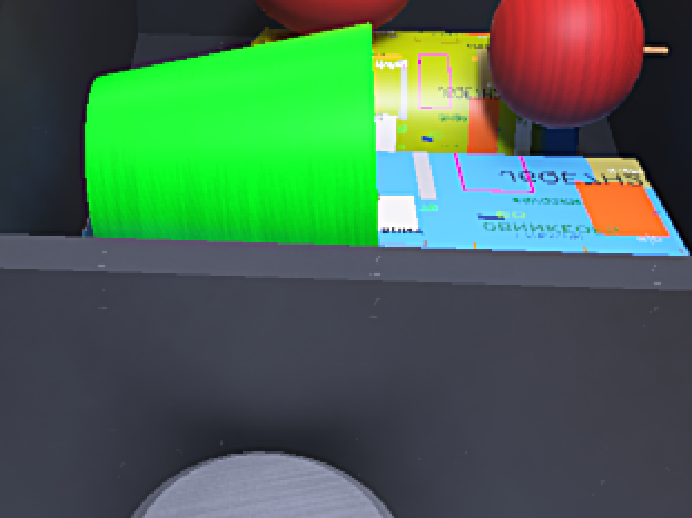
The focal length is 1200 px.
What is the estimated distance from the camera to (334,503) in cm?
27.3

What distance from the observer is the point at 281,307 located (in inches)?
10.31

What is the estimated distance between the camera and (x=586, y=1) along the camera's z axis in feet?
1.413

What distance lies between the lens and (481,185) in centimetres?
45.0

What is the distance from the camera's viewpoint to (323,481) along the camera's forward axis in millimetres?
278
